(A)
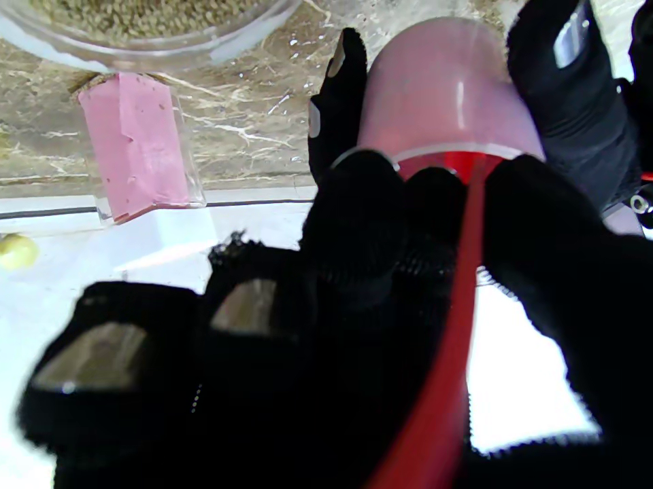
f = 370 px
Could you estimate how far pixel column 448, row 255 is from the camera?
around 8.2 centimetres
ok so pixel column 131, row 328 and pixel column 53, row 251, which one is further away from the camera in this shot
pixel column 53, row 251
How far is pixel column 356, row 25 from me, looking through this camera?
around 28.1 centimetres
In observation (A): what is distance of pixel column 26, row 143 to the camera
around 32.4 centimetres
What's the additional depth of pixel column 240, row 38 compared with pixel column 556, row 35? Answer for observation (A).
around 16.1 centimetres
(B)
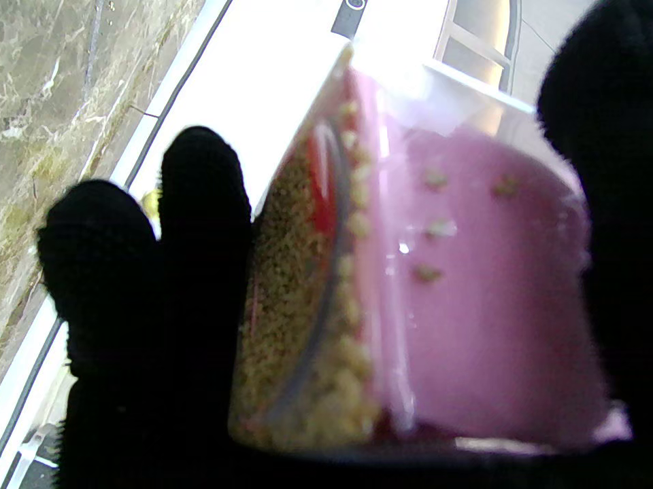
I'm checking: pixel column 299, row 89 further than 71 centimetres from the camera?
no
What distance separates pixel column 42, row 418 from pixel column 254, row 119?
around 43.3 centimetres
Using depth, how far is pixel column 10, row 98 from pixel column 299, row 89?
around 36.1 centimetres
